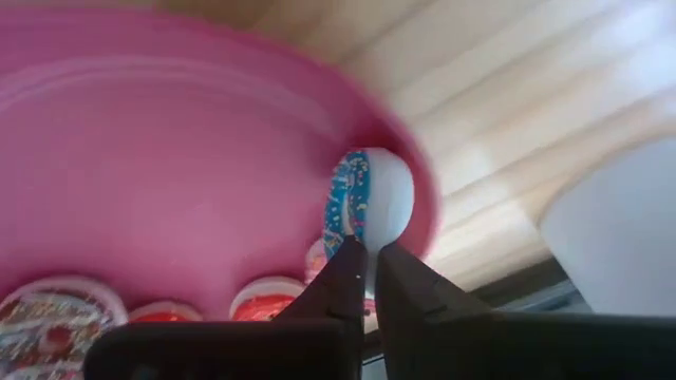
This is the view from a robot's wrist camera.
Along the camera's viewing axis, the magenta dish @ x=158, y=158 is 113 mm out.
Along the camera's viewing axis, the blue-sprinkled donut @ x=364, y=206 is 102 mm out.
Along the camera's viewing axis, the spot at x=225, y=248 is 156 mm out.
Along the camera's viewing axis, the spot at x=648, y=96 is 141 mm out.
